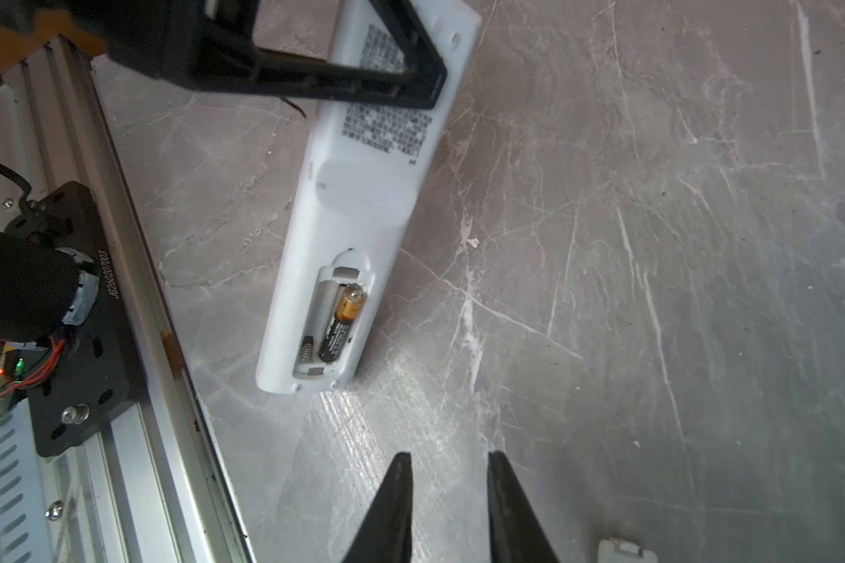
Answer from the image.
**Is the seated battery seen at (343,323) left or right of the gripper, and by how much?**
left 5.4 cm

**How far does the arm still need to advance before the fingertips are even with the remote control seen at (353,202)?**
7.2 cm

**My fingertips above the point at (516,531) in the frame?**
yes

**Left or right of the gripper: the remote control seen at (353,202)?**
left

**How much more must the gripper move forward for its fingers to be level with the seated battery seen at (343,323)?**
7.6 cm

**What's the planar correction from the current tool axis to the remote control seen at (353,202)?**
left 4.0 cm, then up 5.4 cm

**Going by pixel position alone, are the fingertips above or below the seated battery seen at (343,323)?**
below

